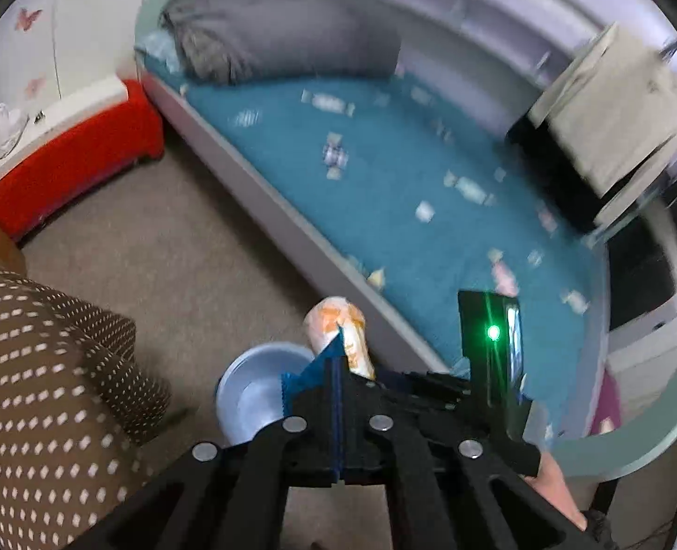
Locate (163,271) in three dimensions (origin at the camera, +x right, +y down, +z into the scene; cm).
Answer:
(-56.4, -1.9, 80.4)

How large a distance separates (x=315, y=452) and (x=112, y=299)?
0.953 meters

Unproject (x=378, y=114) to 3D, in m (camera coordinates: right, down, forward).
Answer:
(0.131, -0.529, 0.832)

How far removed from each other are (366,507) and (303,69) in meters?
1.394

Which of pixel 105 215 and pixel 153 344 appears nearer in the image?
pixel 153 344

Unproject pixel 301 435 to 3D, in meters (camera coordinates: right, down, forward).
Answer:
(-0.010, 0.044, 0.070)

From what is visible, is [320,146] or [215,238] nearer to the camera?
[320,146]

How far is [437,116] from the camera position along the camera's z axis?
3.266 feet

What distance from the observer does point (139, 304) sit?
0.727m

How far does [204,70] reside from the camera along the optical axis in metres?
0.599

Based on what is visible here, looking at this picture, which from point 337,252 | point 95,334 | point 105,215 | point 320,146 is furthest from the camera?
point 105,215

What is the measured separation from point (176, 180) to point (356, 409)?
47.39 inches

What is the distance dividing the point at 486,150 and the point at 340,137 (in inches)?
26.60

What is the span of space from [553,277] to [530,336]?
0.296m

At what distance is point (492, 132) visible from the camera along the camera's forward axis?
1.129 m

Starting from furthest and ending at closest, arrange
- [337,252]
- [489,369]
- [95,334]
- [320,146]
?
[320,146] → [337,252] → [95,334] → [489,369]

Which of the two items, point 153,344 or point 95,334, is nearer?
point 95,334

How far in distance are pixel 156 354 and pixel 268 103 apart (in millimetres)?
788

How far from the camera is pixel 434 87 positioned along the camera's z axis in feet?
3.957

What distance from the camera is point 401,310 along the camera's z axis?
0.489 meters

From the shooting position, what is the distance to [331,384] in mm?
96

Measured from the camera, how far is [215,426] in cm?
64.2

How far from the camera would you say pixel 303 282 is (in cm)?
93.3
